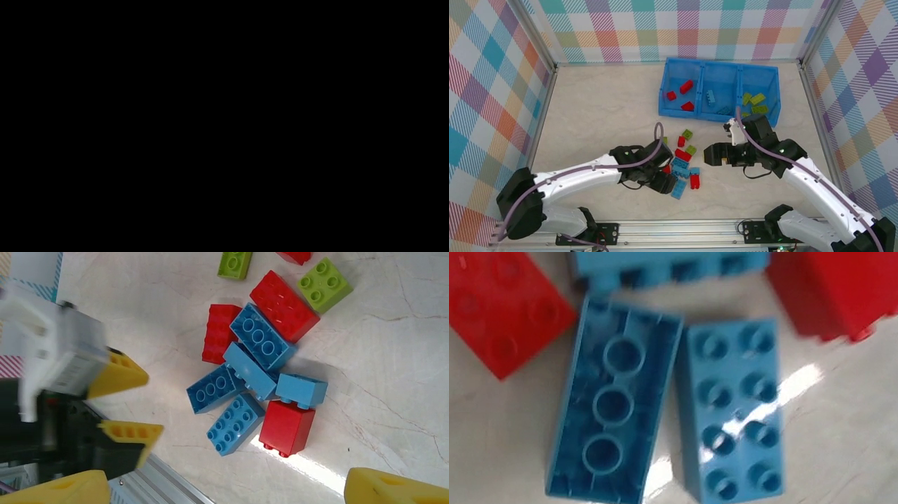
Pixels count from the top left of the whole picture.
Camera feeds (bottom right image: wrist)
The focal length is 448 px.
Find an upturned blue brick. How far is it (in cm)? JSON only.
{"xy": [608, 418], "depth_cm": 14.3}
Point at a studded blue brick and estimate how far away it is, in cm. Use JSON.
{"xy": [733, 412], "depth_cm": 15.2}
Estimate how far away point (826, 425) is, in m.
0.181
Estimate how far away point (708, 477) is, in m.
0.154
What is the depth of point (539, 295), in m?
0.135
